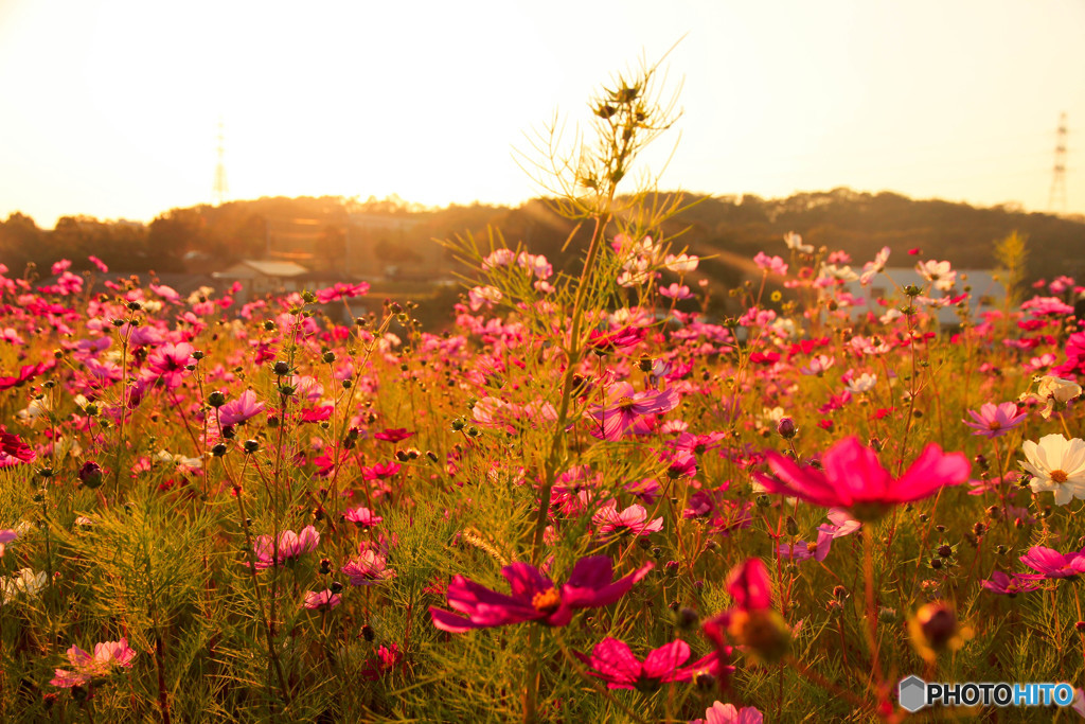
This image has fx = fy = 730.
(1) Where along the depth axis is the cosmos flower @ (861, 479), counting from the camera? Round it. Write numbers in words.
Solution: Twenty-three centimetres
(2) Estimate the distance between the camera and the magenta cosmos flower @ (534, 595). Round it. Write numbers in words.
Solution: Thirty-one centimetres
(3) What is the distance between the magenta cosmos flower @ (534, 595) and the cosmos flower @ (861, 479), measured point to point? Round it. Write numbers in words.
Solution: Fourteen centimetres
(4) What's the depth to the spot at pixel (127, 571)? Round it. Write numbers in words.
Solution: Forty-five centimetres
